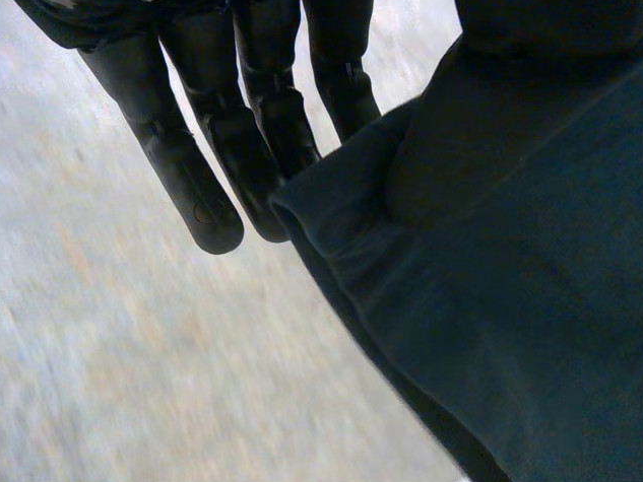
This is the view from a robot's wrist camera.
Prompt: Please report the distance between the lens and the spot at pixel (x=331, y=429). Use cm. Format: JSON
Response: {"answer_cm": 58.6}

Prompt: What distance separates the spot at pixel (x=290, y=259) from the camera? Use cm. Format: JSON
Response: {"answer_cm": 63.4}

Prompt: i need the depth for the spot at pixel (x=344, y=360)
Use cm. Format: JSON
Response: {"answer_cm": 61.0}

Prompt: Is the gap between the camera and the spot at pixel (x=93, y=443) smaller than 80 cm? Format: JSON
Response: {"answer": true}

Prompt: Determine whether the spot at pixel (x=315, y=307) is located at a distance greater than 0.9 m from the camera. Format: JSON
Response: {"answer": false}

